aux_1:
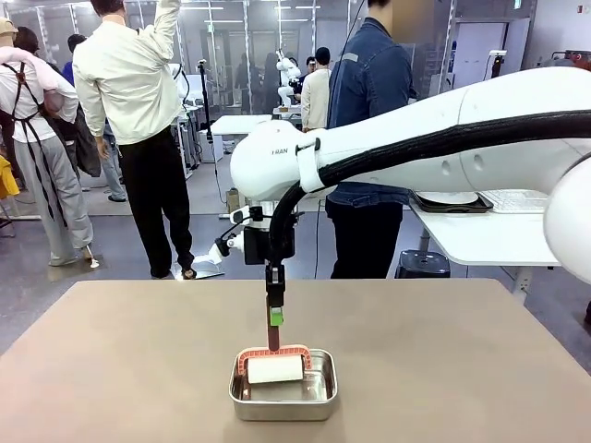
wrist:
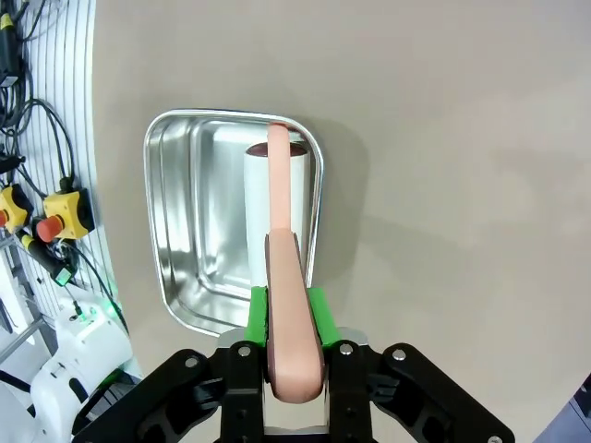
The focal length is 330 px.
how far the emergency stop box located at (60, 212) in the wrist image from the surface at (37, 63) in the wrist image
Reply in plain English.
approx 0.296 meters
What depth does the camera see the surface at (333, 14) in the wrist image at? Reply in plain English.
Somewhere near 0.204 meters.
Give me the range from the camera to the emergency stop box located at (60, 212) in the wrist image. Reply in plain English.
The depth is 0.473 meters.
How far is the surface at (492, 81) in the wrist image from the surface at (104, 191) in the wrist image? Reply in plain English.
Straight line: 0.369 meters.
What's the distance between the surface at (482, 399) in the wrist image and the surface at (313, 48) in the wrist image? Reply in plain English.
Just about 0.389 meters.
